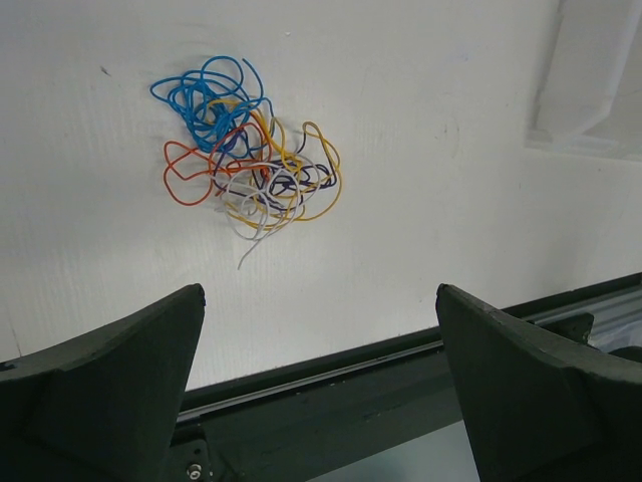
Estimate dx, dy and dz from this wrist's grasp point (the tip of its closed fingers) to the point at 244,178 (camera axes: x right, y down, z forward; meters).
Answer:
(-0.059, -0.077, 0.177)

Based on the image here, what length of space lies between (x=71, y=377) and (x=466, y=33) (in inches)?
16.29

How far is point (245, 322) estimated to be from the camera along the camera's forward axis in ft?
1.213

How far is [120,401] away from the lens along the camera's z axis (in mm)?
91

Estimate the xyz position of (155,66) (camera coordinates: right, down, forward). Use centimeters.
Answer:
(-11.3, -12.8, 27.3)

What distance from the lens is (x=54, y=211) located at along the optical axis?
0.909 ft

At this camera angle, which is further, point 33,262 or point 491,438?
point 33,262

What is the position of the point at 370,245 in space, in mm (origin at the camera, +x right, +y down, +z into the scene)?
(52, -6, 402)

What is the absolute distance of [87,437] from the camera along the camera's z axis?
0.078 meters

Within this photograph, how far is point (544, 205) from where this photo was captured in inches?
19.60

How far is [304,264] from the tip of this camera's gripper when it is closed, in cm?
22.7

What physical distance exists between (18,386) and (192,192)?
0.870 feet

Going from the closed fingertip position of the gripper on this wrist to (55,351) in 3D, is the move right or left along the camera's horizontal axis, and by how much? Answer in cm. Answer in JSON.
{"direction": "left", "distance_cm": 5.6}

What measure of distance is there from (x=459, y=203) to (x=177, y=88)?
306 mm

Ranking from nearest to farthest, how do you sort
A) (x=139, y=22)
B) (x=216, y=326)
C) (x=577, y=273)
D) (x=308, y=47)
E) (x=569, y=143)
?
(x=139, y=22) < (x=308, y=47) < (x=216, y=326) < (x=569, y=143) < (x=577, y=273)

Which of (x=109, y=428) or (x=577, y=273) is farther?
(x=577, y=273)

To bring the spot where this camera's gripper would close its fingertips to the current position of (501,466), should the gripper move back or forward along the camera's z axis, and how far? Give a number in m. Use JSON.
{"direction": "back", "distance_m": 0.051}

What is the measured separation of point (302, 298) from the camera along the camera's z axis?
15.27 inches

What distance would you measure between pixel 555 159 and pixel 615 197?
0.161 m

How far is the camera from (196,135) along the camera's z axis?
29.2 centimetres

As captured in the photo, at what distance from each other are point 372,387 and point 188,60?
381mm

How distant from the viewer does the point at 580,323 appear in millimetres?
610

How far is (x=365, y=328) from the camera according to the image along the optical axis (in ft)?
1.428

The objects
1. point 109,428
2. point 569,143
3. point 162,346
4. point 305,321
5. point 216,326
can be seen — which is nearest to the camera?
point 109,428

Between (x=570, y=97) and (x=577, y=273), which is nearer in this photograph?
(x=570, y=97)

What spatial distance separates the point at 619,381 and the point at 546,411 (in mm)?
20

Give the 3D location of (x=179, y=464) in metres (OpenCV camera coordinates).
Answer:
(-0.134, 0.204, 0.382)
